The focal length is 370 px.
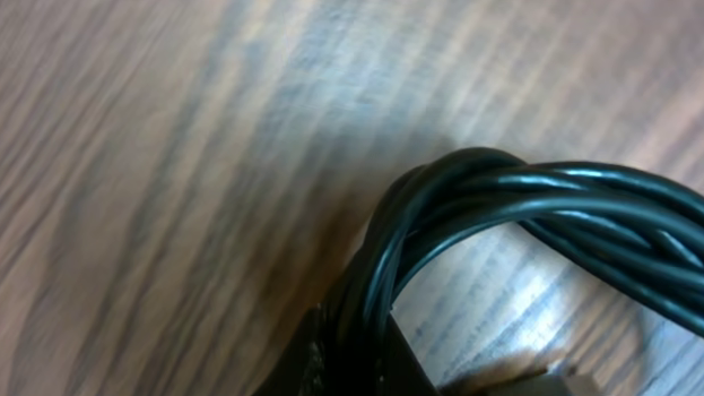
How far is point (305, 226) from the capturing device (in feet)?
0.344

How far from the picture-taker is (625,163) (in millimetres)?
101

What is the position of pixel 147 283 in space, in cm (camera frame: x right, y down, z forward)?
(-6.0, 2.5, 10.8)

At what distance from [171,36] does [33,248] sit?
0.244 ft

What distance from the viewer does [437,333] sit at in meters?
0.106

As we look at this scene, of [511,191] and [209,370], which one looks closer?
[511,191]

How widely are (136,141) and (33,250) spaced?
4.6 cm

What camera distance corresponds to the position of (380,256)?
7.1cm

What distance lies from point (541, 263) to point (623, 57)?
2.38 inches

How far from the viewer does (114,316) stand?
0.109 metres

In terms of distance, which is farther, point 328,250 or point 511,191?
point 328,250

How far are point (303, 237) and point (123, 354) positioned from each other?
66mm

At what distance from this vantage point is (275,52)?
0.102 meters

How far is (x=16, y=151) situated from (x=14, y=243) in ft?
0.090

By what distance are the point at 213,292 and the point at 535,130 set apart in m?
0.103

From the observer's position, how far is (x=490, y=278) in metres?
0.104

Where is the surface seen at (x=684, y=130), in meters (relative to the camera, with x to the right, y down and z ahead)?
(0.092, -0.019, 0.100)

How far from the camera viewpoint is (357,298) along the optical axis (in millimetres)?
72

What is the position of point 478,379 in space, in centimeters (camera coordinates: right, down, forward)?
(3.7, 5.3, 10.6)

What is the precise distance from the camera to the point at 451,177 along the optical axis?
0.079 meters

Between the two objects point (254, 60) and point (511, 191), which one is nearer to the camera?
point (511, 191)
